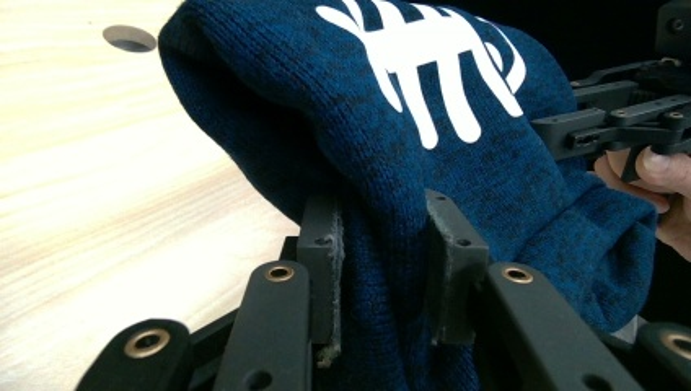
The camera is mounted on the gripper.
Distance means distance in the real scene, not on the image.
Prompt: what is distance between the point at <31, 83> and the point at <548, 105>
No need to be exact.
Response: 39 cm

Prompt: what is distance between the point at <475, 95> and the point at <113, 43>
No need to be exact.
Response: 39 cm

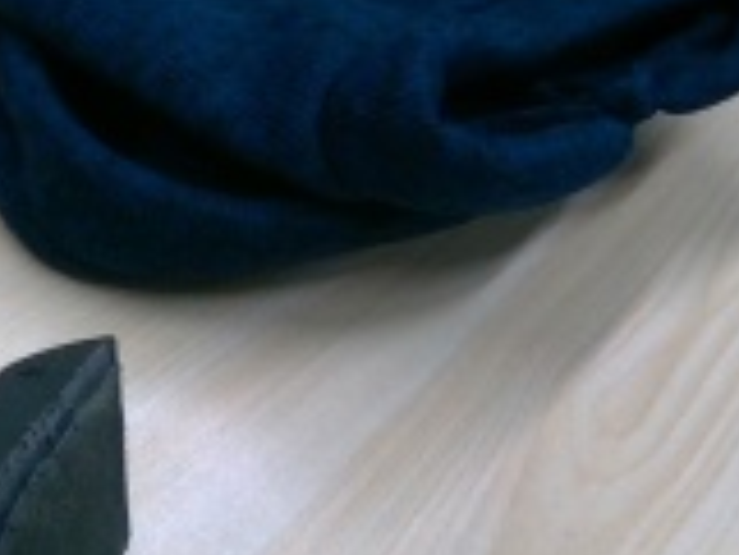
Prompt: what is distance between the point at <502, 107> and the point at <300, 350>
No need to be exact.
Response: 6 cm

Prompt: what is distance between the point at <626, 332> and the point at <305, 470>
No need to be exact.
Response: 9 cm

